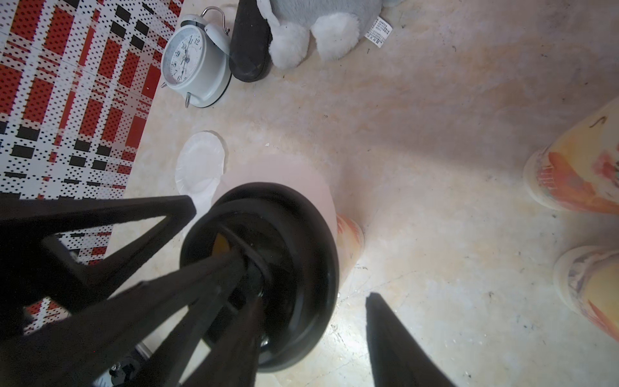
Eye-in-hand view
Sideways, where's the grey plush dog near (338, 20) compared to the fingertips in centimeters? A rough figure will do. Use signs: + is right.
Answer:
+3
How far should the end effector advance along its axis to be level with the grey plush dog near (338, 20) in centimeters? A rough figure will do.
Answer:
25
In the gripper's frame, what's the up/down move from the current aim to the grey plush dog near (338, 20) in centimeters? A rough figure will do. Positive means down.
Answer:
-14
